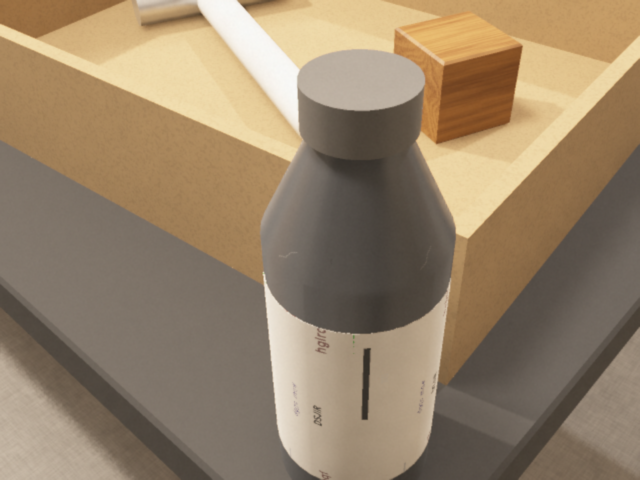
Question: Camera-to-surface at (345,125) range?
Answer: It's 16.1 centimetres away.

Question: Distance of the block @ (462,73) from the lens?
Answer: The block @ (462,73) sits about 38.4 centimetres away.

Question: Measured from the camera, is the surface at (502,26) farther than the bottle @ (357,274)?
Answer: Yes.

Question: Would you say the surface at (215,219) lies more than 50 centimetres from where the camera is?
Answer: No.

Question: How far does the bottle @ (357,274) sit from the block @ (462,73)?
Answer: About 23.7 centimetres, straight-line.

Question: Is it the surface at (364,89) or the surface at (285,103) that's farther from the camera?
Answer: Looks like the surface at (285,103).

